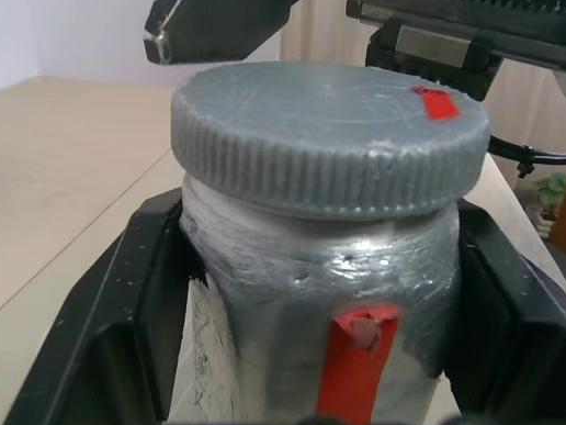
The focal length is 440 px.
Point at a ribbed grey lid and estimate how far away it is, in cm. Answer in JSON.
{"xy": [308, 140], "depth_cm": 5.6}
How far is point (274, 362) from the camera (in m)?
0.07
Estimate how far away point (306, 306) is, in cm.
6.1
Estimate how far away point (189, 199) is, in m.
0.07
